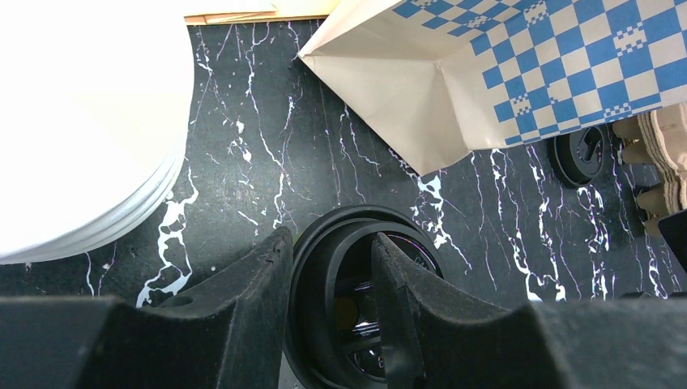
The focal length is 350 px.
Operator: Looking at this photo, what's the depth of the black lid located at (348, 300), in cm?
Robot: 14.9 cm
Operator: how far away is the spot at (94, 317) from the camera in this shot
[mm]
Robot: 32 mm
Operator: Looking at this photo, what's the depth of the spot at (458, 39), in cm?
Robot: 22.4 cm
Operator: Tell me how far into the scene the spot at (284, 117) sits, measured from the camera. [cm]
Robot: 27.0 cm
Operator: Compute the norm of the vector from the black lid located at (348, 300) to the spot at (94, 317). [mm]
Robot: 125 mm
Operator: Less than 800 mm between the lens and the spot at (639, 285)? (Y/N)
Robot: Y
